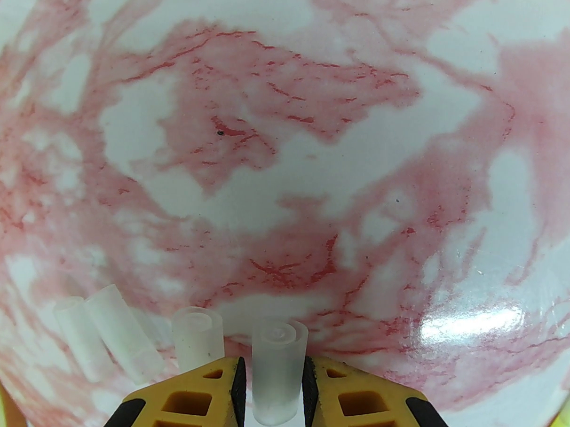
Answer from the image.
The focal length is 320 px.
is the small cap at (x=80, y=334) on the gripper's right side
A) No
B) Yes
A) No
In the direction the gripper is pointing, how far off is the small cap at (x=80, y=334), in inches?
0.5 in
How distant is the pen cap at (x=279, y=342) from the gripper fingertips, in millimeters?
19 mm
